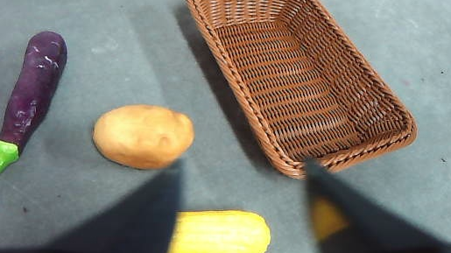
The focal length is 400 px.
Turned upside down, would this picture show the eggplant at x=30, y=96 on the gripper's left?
no
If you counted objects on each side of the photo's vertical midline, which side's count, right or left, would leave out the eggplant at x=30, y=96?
right
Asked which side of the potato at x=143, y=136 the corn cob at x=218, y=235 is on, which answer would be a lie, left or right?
left
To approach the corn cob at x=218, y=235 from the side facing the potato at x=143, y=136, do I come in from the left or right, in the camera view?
left
